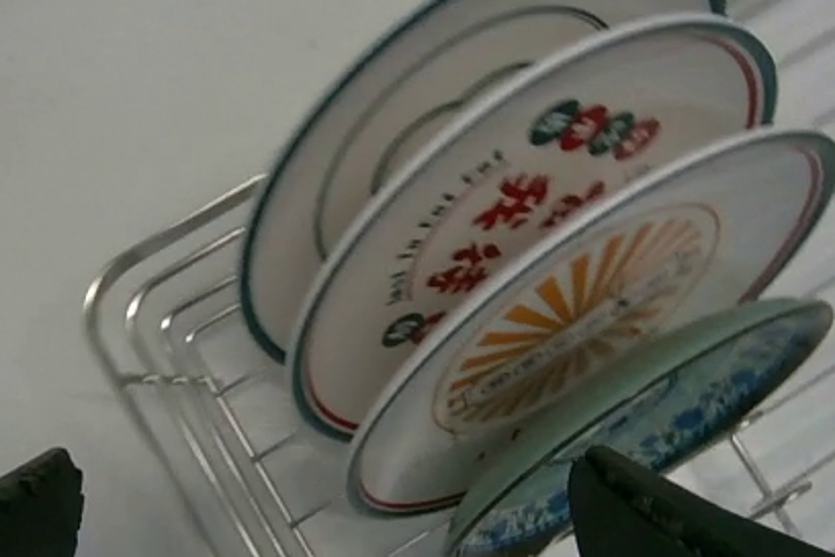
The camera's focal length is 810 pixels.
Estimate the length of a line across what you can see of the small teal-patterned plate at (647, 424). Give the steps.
True size ≈ 12.7 cm
Edge pixels: (447, 537), (822, 303)
Size in pixels = √((822 − 447)² + (537 − 303)²) = 442 px
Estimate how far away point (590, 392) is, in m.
0.211
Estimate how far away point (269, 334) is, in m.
0.257
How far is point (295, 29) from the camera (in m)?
0.367
